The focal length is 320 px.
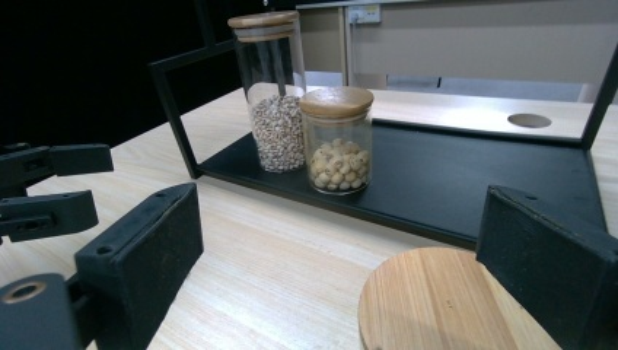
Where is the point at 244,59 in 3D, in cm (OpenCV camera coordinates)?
(-6.6, -11.8, 32.2)

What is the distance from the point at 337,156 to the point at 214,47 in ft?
0.793

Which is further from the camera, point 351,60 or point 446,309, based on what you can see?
point 351,60

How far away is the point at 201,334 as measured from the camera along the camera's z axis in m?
0.214

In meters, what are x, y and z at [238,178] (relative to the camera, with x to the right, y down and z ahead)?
(-0.080, 0.004, 0.363)

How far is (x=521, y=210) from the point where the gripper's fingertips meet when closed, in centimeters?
5.6

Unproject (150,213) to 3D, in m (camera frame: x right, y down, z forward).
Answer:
(-0.038, 0.009, 0.076)

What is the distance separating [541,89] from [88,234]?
2.551 meters

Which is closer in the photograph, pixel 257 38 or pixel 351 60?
pixel 257 38

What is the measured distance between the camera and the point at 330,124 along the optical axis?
29.2 cm

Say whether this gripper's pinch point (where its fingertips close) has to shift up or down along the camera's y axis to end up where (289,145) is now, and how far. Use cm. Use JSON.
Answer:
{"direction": "up", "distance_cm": 4.1}

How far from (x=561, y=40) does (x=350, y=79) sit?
1.078m

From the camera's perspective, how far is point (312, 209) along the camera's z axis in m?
0.321

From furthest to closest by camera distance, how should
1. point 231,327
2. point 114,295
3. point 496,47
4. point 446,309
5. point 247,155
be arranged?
point 496,47 → point 247,155 → point 231,327 → point 446,309 → point 114,295

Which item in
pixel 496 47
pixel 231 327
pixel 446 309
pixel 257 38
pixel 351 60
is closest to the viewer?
pixel 446 309

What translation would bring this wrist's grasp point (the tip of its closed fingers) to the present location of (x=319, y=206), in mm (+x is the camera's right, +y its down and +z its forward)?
(2, 25, 204)

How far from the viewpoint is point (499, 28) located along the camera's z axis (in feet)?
5.089

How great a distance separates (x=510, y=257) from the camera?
8.4 cm

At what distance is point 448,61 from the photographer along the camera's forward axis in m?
1.737

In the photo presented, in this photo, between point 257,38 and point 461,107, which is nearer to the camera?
point 257,38

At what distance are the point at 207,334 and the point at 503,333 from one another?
0.177m

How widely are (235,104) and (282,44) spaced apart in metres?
0.366

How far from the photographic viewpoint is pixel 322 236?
284 millimetres

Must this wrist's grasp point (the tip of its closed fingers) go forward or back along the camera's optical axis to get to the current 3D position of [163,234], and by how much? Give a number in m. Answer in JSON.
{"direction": "back", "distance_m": 0.038}

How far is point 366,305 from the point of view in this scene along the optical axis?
13.7 cm

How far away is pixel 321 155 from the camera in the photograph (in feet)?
1.016

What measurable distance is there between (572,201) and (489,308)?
0.236 m
